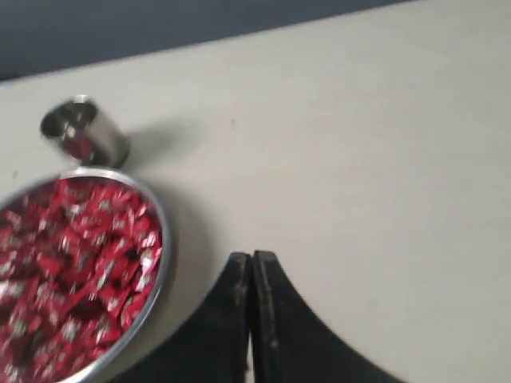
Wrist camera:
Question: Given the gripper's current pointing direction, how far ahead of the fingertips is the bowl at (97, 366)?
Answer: approximately 129 mm

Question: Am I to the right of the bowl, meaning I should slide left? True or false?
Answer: true

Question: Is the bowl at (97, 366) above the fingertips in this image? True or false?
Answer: false

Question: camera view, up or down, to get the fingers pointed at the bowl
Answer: down

